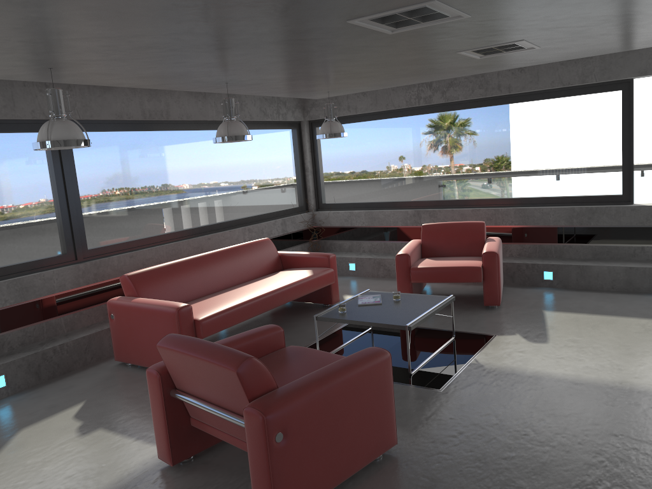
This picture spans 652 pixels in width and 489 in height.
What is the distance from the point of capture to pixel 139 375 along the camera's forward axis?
5.24 m

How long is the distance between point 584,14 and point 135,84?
3664 mm

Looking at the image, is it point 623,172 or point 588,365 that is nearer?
point 588,365

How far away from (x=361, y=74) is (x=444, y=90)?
2.54m

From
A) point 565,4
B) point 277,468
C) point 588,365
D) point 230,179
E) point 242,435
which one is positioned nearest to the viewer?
point 277,468

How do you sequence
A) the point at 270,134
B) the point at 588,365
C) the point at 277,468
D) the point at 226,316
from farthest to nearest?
the point at 270,134
the point at 226,316
the point at 588,365
the point at 277,468

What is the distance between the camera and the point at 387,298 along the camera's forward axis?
18.3 feet

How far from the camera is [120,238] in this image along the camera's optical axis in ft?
21.3

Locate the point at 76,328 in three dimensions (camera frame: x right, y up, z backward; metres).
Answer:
(-2.61, -0.88, -5.90)

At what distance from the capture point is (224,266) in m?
6.50

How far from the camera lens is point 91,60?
151 inches

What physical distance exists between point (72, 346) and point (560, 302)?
17.2 ft

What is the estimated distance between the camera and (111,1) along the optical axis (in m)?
2.58

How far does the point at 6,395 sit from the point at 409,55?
4.60 meters

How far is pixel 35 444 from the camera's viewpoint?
13.3 ft

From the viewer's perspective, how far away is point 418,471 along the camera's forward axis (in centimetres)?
330

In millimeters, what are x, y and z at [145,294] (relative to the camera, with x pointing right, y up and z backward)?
(-1784, -494, -5580)

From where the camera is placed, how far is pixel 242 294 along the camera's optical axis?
19.2 feet

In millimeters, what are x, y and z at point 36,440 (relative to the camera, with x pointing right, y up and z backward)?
(-2105, -1429, -4108)

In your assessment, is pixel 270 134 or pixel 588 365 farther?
pixel 270 134

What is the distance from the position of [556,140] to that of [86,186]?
5.74 m

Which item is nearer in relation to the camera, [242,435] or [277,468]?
[277,468]

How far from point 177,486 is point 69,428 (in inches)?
55.1
